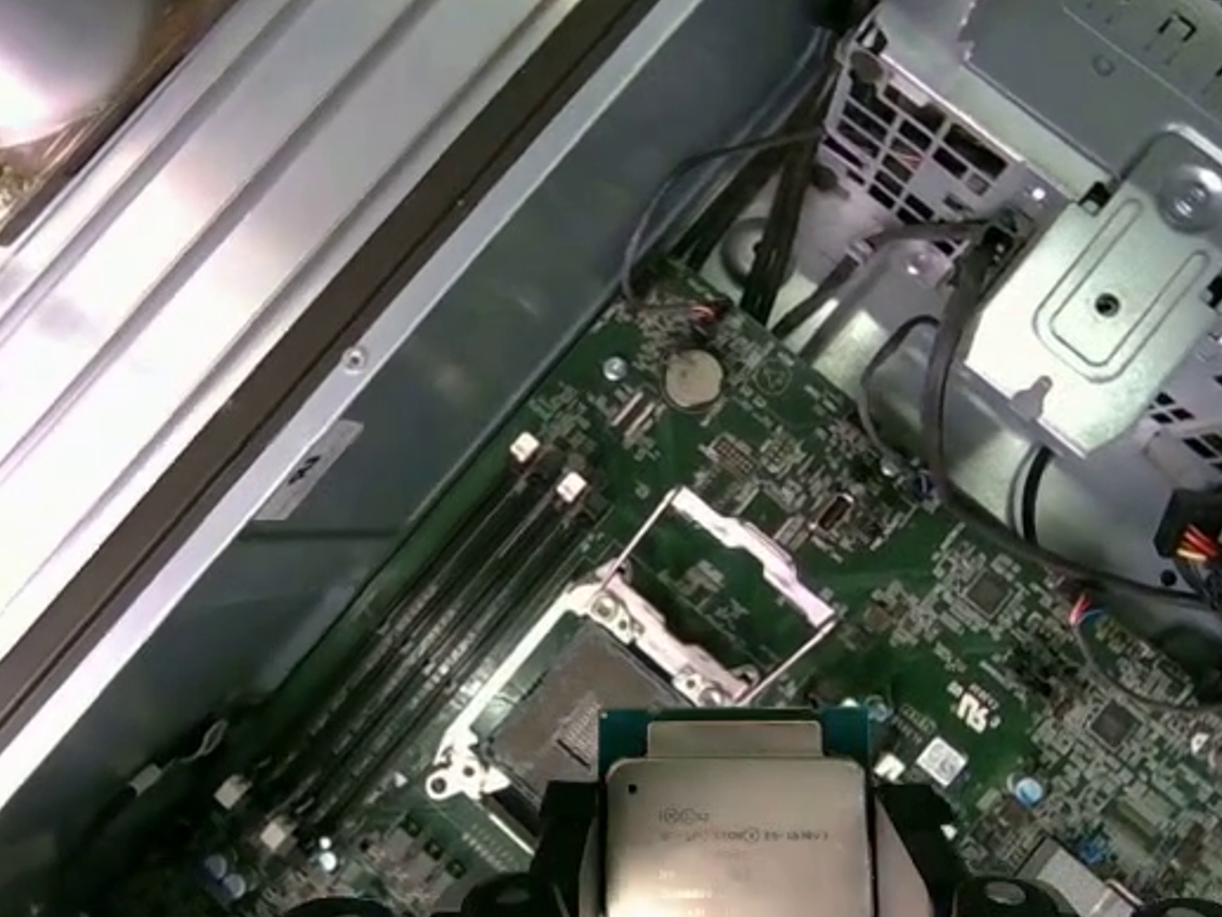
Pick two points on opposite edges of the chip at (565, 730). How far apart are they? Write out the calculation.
True span: about 5.7 cm
Edges: (514, 782), (636, 660)
Span in the image = sqrt((636 - 514)^2 + (782 - 660)^2) = 173 px
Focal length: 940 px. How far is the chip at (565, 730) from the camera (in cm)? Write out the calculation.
Distance from the camera = focal length * true span / span in the image = 940 * 5.7 / 173 = 31.0 cm
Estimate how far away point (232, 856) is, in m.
0.312
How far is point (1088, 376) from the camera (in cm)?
24.0
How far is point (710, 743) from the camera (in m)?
0.148
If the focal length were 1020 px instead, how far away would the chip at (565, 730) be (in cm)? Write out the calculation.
Distance from the camera = focal length * true span / span in the image = 1020 * 5.7 / 173 = 33.6 cm
